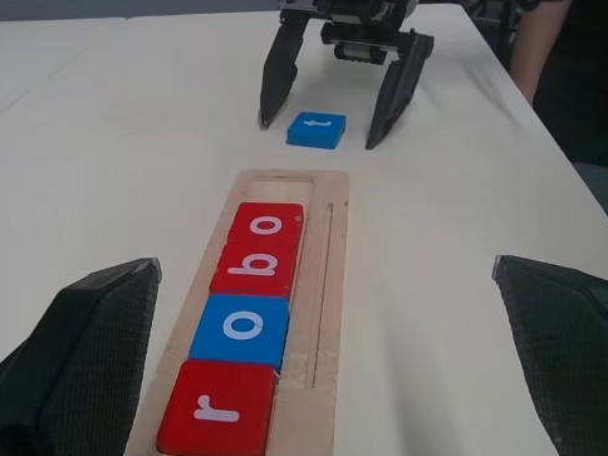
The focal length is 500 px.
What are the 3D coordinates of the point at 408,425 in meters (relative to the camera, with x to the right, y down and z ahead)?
(0.031, 0.058, 0.145)

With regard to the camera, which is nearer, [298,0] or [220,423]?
[220,423]

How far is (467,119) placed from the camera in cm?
31.0

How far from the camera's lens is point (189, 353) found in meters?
0.155

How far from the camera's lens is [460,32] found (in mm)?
459

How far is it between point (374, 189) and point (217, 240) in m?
0.084

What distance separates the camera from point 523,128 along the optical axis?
300 millimetres

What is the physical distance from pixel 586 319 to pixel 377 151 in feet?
0.693

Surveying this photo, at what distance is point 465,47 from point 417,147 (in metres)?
0.194

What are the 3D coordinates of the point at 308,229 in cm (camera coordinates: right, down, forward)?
(0.2, 0.1, 21.3)

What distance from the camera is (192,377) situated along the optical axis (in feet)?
0.483

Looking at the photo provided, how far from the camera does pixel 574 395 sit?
0.255ft

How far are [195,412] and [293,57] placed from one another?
248 millimetres

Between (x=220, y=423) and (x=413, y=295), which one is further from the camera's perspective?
(x=413, y=295)

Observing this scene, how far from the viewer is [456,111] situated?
32.0cm

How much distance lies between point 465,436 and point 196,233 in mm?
138

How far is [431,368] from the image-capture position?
0.531 ft

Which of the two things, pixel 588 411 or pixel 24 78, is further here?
pixel 24 78

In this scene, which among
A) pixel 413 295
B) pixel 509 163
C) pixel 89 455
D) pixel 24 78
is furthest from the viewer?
pixel 24 78

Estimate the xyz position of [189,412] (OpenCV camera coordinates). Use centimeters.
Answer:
(-3.2, 5.2, 13.8)

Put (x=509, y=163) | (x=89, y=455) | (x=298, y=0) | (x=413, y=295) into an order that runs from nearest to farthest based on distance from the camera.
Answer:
(x=89, y=455) < (x=413, y=295) < (x=509, y=163) < (x=298, y=0)

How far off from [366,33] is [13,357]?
0.295 meters

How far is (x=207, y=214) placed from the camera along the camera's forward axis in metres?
0.236
